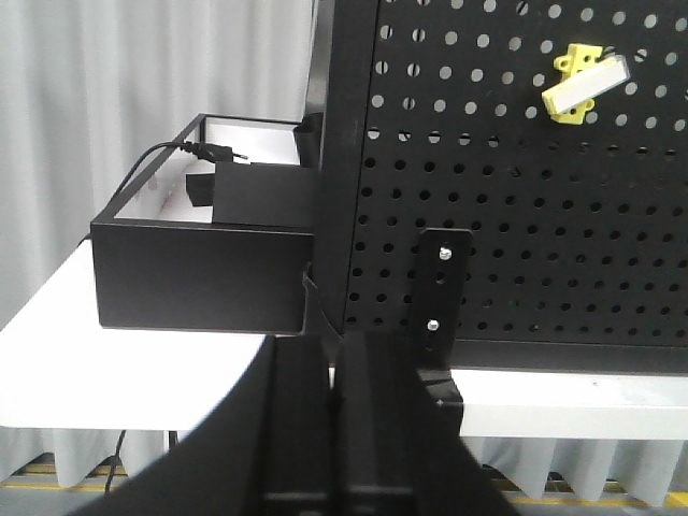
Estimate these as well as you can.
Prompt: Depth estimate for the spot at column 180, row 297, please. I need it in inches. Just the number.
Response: 13.1

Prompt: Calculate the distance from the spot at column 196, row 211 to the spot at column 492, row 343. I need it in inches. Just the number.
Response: 11.2

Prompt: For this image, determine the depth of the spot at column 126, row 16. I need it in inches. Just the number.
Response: 35.9

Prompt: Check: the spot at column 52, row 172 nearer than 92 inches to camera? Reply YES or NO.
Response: YES

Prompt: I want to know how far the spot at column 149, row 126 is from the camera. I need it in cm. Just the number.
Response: 98.7

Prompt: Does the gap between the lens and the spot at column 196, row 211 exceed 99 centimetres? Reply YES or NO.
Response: NO

